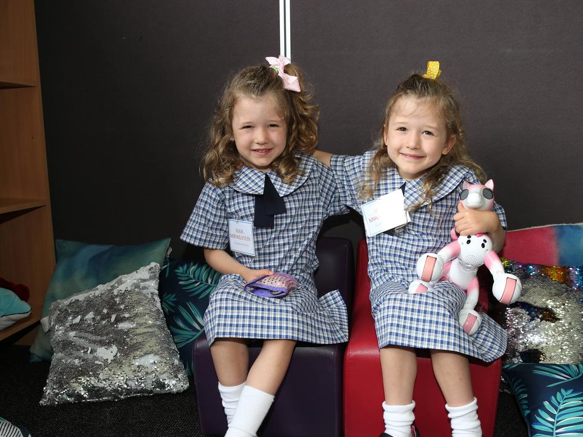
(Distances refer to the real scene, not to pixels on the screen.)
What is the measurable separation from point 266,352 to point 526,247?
1.04 m

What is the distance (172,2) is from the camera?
6.81 feet

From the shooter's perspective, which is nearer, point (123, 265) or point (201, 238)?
point (201, 238)

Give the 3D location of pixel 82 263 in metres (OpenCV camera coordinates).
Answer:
(-0.82, 0.18, 2.10)

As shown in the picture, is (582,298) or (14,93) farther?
(14,93)

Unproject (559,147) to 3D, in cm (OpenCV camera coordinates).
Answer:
(102, -27, 191)

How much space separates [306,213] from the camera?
174 cm

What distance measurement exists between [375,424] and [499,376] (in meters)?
0.38

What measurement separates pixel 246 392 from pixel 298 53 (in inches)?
50.1

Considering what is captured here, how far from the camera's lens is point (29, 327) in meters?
2.31

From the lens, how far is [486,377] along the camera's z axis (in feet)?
4.70

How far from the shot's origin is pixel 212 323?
150 cm

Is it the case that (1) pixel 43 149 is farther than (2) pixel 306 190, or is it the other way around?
(1) pixel 43 149

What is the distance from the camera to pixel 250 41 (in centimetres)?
204

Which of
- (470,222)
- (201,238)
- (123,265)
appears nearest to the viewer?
(470,222)

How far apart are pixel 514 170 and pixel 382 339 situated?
0.97 meters

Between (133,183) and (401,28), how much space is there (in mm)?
1279

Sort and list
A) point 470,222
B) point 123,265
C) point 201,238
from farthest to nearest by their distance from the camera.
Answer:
point 123,265 → point 201,238 → point 470,222

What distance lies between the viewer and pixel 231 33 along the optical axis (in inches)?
80.7

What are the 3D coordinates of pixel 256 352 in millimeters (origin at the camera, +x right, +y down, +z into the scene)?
(-100, 390, 1513)

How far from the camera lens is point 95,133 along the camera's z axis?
2.26 meters

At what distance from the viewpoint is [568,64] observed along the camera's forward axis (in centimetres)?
184

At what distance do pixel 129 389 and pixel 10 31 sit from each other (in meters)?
1.52
